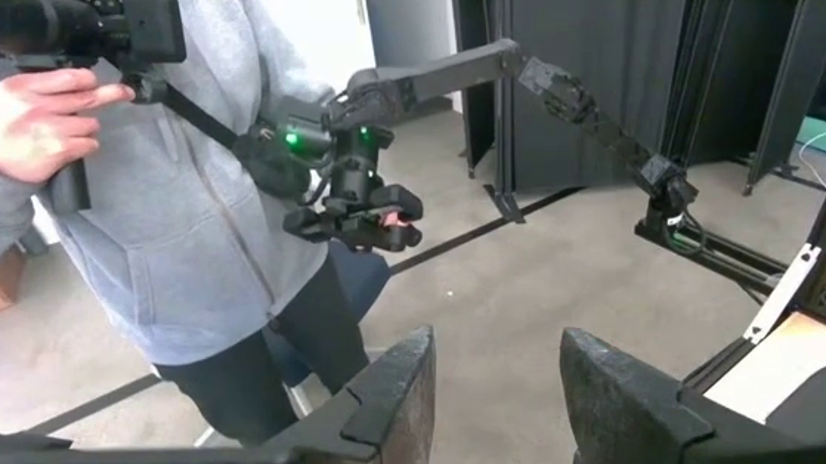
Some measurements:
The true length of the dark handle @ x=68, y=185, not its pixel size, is 1.6 in.
